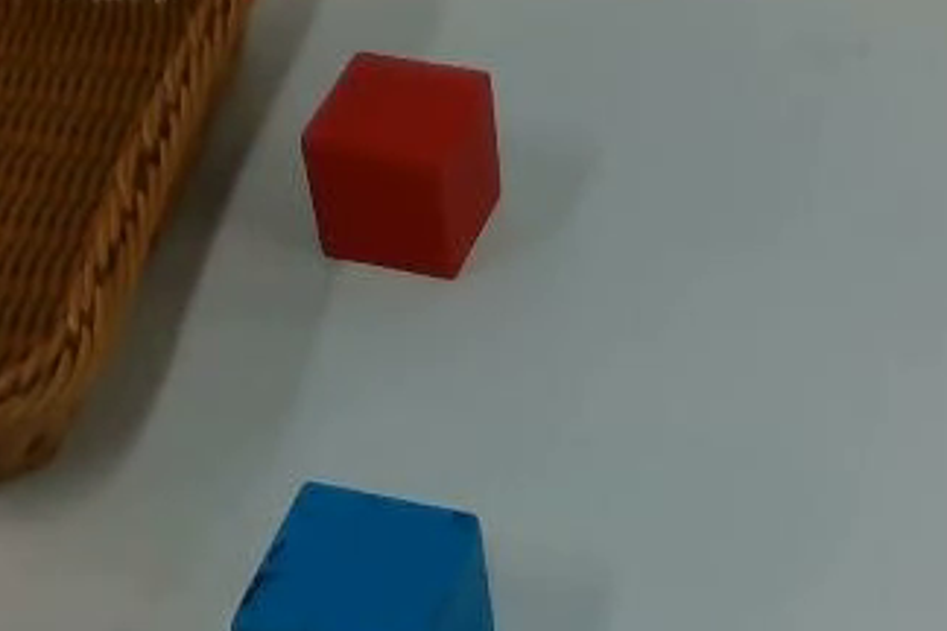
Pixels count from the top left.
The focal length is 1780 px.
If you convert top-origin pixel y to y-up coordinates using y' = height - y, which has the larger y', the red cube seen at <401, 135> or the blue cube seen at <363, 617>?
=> The red cube
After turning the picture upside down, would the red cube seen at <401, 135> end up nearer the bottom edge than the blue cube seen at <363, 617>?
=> Yes
